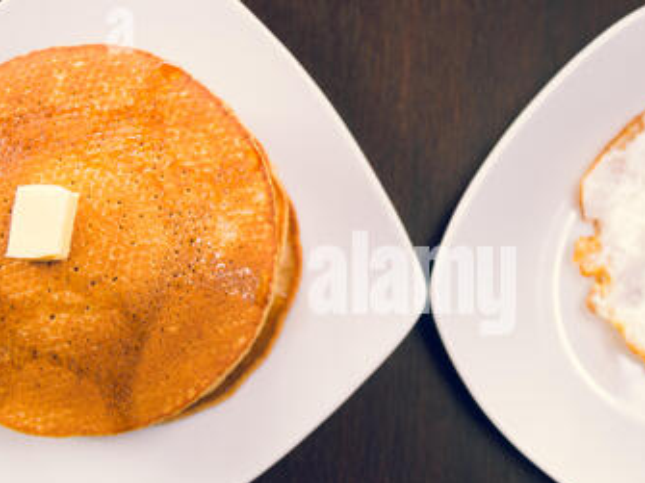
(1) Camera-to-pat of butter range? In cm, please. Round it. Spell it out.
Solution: twenty-nine centimetres
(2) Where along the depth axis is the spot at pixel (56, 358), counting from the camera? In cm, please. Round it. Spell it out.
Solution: thirty-one centimetres
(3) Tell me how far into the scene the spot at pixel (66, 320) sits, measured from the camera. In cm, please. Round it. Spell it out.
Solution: thirty centimetres
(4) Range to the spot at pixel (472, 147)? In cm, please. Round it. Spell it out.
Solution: thirty-six centimetres
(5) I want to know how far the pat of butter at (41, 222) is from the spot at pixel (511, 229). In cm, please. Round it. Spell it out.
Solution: seventeen centimetres
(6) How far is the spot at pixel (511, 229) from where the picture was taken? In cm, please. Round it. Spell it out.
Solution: thirty-five centimetres
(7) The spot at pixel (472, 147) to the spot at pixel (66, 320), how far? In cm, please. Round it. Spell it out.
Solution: seventeen centimetres
